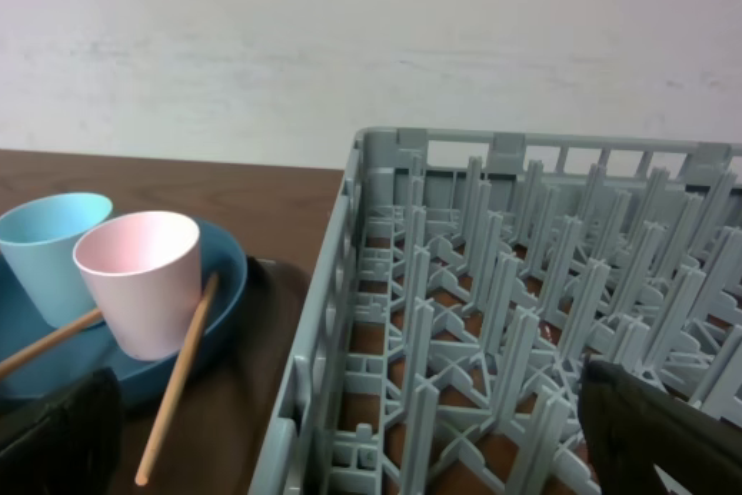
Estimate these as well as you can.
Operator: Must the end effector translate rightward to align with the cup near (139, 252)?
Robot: no
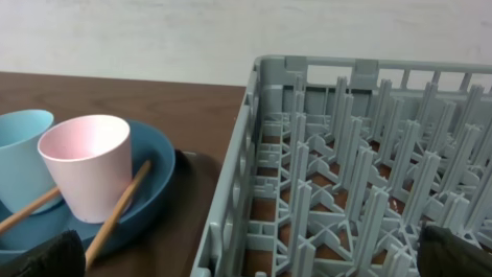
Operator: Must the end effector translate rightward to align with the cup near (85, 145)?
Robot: no
